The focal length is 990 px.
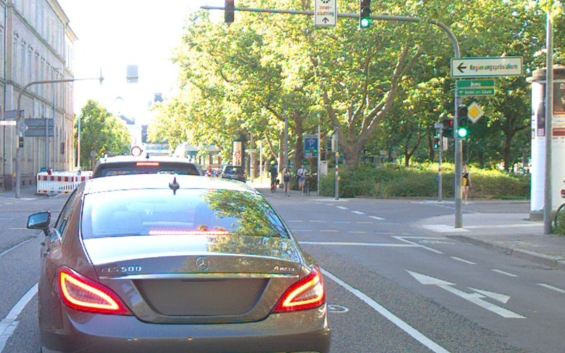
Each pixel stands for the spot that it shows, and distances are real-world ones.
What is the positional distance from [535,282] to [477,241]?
8.07 meters

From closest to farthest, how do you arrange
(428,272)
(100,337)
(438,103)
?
1. (100,337)
2. (428,272)
3. (438,103)

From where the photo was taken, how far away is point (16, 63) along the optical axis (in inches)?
2279

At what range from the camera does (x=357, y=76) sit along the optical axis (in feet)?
161

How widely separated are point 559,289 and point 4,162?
148ft

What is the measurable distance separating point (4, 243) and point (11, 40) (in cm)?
3783

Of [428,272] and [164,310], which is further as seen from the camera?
[428,272]

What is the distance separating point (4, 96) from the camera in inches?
2156

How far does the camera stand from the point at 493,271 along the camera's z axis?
52.5ft

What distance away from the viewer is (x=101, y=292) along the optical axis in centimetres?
566

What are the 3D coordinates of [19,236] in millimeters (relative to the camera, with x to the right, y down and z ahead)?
(-5835, 1277, 21669)

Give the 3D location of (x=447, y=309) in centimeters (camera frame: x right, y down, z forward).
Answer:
(182, 140, 1133)

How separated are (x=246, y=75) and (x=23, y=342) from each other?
58408 mm

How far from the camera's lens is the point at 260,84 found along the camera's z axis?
65.9 meters

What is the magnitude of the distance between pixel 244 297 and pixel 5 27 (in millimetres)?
52066

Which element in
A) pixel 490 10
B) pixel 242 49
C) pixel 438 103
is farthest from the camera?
pixel 242 49

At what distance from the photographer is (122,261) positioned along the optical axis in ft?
18.6

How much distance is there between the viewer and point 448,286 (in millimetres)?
13581

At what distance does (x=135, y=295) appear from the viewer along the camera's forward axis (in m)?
5.58

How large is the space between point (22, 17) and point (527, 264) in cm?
4688

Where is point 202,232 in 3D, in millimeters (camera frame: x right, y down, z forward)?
(-501, 335, 6186)

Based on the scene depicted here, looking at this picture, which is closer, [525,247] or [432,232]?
[525,247]
